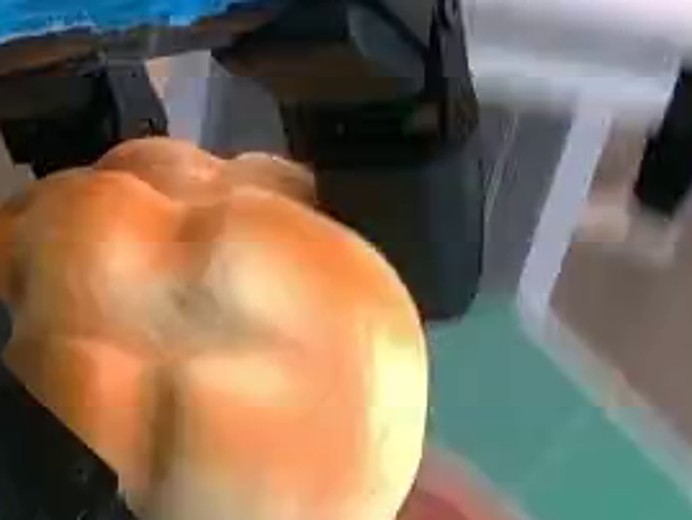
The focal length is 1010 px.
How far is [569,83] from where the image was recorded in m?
1.05

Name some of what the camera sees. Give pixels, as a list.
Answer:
- roll (222, 379)

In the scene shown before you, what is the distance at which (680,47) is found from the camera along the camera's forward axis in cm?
100.6

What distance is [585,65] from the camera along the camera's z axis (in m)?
1.04

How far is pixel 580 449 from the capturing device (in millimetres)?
465

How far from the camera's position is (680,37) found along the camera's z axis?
99.6cm

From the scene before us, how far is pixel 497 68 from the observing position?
1.05 meters
